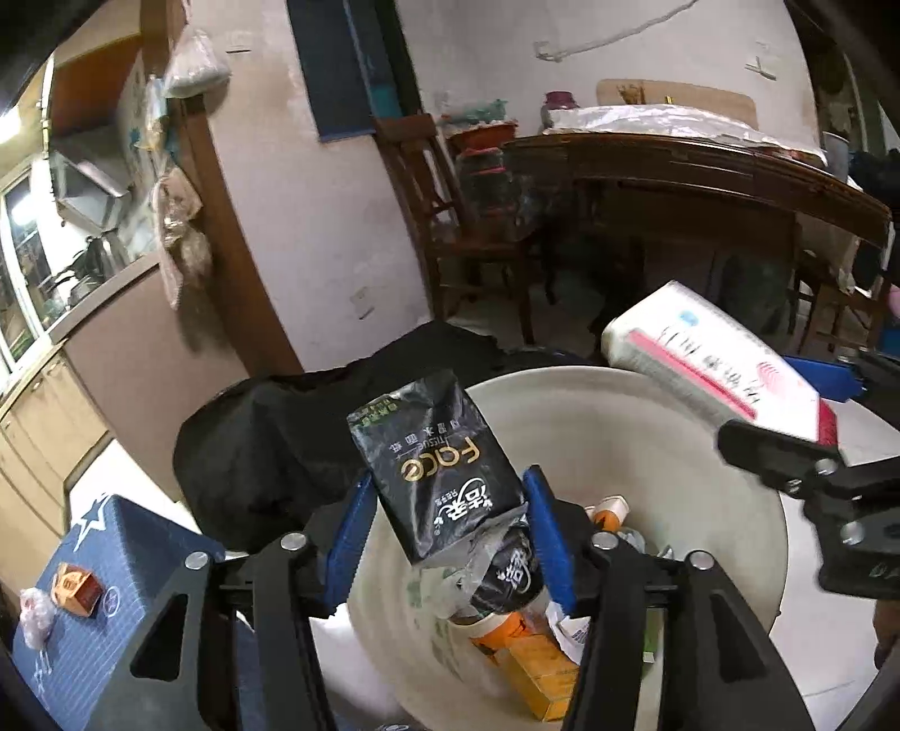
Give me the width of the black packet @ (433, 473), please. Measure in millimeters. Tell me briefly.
Maybe 44mm.

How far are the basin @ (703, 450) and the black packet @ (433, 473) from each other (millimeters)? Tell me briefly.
My estimate is 197mm.

